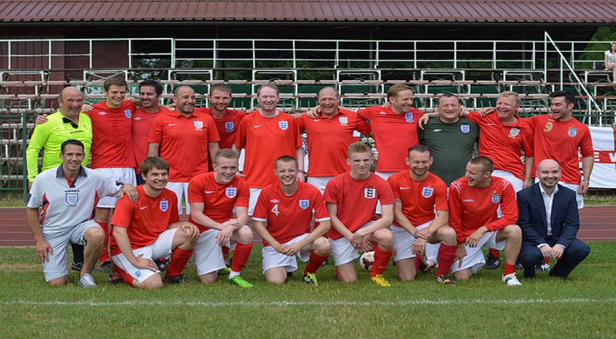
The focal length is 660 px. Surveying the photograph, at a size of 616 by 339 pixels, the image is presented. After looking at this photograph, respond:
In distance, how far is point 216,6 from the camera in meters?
21.5

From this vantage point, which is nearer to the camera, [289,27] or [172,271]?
[172,271]

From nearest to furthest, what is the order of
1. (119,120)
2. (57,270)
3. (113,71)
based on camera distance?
(57,270), (119,120), (113,71)

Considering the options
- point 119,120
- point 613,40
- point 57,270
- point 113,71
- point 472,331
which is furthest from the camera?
point 613,40

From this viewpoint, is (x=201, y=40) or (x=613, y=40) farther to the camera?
(x=613, y=40)

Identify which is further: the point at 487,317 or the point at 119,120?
the point at 119,120

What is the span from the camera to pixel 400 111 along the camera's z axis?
745cm

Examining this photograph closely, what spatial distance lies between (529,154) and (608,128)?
26.3 ft

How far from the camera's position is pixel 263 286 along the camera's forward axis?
6223 mm

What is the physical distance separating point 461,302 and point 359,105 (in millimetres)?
13083

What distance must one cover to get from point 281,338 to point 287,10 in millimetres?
18155

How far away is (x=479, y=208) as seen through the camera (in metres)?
6.64

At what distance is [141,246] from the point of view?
6.34m

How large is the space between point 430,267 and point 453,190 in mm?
1008

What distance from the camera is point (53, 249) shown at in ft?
20.6

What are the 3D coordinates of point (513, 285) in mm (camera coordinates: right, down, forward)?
(1909, 1076, 6160)

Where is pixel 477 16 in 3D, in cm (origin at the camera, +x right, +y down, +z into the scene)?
(546, -494, 2142)

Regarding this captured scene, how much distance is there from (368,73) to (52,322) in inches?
704

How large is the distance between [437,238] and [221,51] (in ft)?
56.7

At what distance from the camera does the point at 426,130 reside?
747 centimetres

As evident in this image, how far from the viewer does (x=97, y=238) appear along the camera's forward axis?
20.2 feet

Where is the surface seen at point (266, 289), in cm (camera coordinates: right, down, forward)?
(-38, 109, 602)

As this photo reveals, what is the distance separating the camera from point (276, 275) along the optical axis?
645 centimetres
